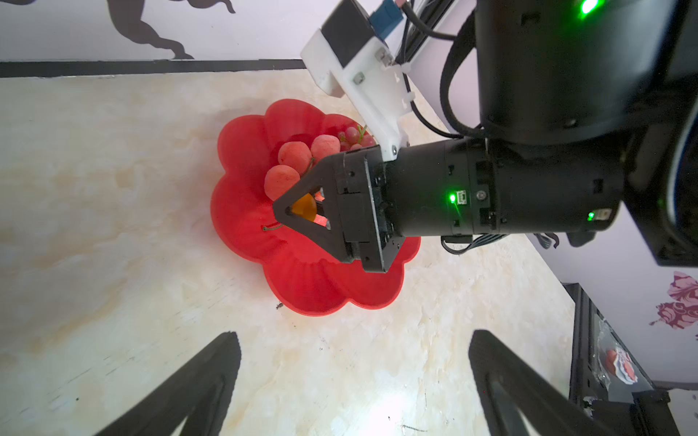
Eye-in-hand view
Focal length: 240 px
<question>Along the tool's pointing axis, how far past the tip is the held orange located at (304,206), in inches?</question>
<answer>4.4 in</answer>
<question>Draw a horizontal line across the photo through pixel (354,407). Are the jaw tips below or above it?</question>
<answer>above</answer>
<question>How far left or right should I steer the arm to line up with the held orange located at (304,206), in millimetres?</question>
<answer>left 36 mm</answer>
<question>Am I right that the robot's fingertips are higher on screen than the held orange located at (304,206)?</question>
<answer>no</answer>
